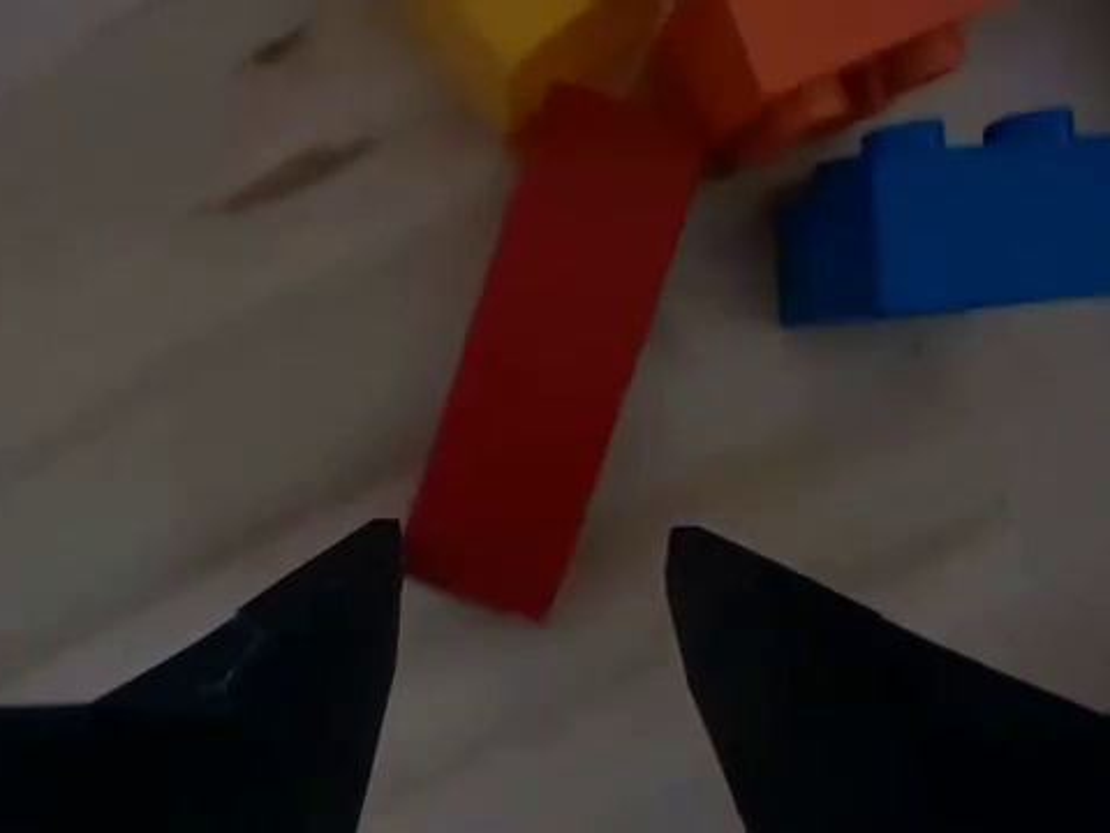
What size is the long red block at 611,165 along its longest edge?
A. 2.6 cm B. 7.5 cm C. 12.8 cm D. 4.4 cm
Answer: B
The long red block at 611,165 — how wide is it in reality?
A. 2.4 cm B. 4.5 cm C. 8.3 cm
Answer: A
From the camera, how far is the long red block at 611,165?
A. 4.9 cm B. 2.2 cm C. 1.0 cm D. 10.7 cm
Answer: D
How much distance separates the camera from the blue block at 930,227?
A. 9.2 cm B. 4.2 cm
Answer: A
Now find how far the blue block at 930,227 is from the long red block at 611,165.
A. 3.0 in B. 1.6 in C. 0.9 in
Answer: B
